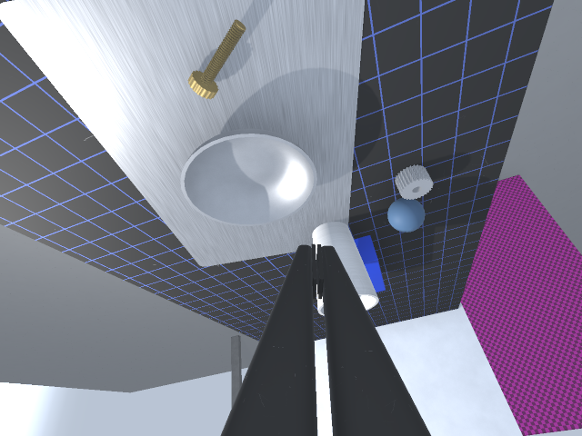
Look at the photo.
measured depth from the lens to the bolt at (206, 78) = 20 cm
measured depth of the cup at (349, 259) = 34 cm
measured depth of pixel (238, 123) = 24 cm
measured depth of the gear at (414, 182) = 30 cm
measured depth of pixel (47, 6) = 17 cm
